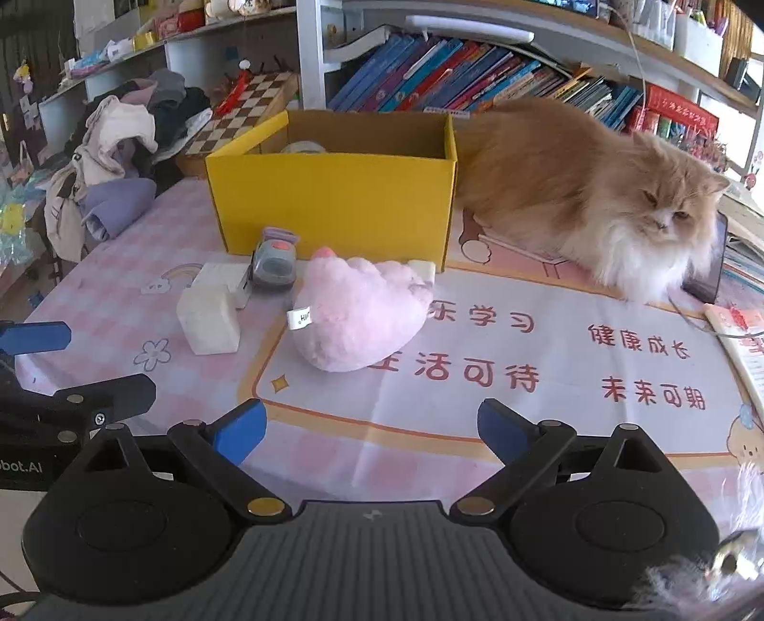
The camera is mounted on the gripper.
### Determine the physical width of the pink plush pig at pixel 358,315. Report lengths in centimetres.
about 9.3 centimetres

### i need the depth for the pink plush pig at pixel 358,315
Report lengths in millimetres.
about 217 millimetres

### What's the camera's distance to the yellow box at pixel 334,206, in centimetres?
about 31.2 centimetres

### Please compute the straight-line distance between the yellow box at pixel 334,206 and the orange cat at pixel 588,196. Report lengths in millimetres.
about 275 millimetres

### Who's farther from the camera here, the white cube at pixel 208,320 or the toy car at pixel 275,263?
the toy car

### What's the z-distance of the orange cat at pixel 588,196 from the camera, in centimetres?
about 32.5 centimetres

